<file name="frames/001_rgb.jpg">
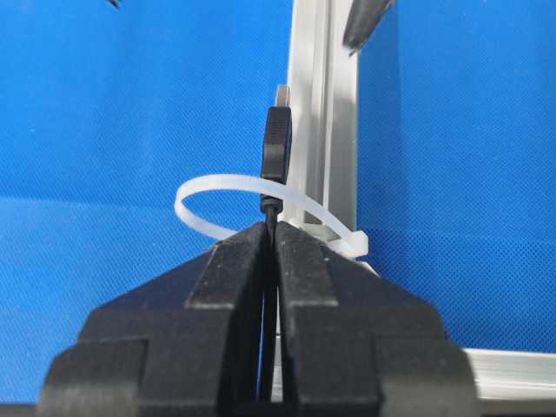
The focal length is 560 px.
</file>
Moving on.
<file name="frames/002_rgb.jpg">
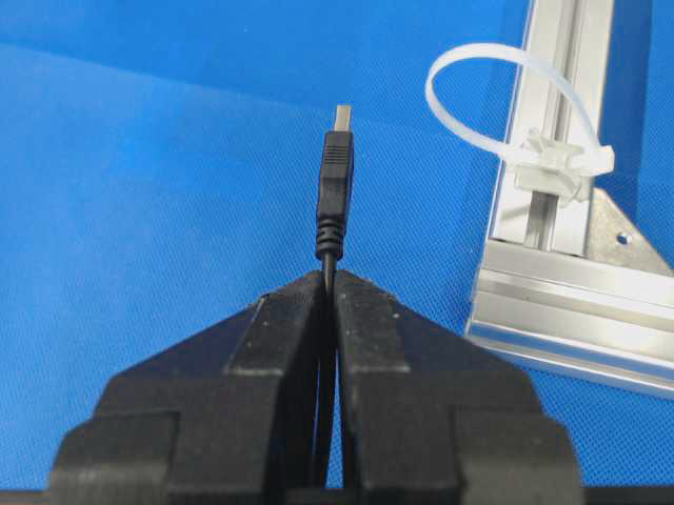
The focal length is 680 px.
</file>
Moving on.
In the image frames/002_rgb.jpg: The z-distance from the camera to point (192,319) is 24 centimeters.
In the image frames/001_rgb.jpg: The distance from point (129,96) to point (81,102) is 2 centimeters.
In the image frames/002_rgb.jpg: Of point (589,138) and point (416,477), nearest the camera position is point (416,477).
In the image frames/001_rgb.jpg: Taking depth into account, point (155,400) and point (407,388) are 3 centimeters apart.
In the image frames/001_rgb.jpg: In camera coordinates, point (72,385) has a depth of 7 centimeters.
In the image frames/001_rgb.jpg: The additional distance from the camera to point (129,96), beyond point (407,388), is 20 centimeters.
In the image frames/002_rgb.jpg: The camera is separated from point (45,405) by 23 centimeters.
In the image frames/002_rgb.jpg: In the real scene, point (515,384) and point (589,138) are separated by 15 centimeters, point to point.
